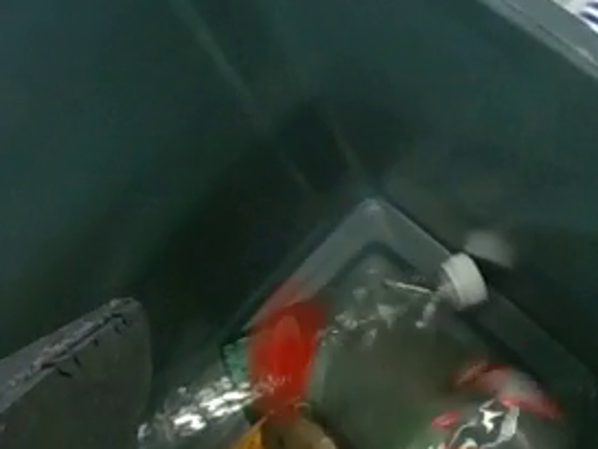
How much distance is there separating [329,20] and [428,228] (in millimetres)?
228

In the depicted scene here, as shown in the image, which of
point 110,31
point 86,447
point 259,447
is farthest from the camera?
point 259,447

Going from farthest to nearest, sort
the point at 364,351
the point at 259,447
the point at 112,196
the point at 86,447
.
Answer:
the point at 364,351 → the point at 259,447 → the point at 112,196 → the point at 86,447

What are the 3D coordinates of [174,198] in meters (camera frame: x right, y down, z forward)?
(-0.061, -0.013, 0.437)

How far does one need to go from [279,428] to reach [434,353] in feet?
0.32

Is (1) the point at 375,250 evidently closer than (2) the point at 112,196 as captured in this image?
No

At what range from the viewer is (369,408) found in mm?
491

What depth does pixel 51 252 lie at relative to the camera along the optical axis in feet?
1.31

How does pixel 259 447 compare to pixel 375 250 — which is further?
pixel 375 250

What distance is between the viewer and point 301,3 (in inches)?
13.90

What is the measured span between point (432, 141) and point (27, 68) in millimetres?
170

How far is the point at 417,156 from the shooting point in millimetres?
425

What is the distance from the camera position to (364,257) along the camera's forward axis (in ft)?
1.83

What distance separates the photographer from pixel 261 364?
520 mm

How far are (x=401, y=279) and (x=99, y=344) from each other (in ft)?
1.40

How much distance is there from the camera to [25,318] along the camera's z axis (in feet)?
1.37

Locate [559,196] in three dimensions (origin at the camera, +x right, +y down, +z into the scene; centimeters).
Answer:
(9.6, -1.0, 30.8)

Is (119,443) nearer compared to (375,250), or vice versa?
(119,443)

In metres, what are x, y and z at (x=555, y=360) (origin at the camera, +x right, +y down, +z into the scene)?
(0.151, 0.080, 0.494)

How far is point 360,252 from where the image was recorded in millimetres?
560

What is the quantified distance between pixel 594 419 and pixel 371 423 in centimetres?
12.6

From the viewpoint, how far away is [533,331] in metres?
0.50
